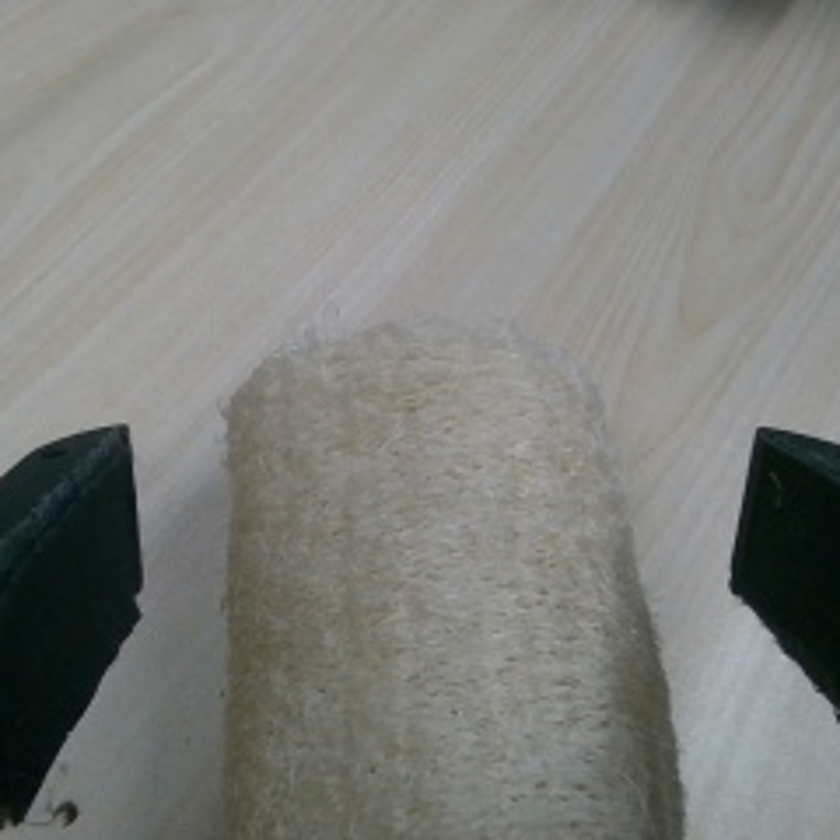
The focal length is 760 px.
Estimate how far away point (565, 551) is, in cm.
9.9
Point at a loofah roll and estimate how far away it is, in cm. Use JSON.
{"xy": [449, 698], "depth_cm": 8.5}
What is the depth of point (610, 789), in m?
0.08
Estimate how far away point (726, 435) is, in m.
0.17
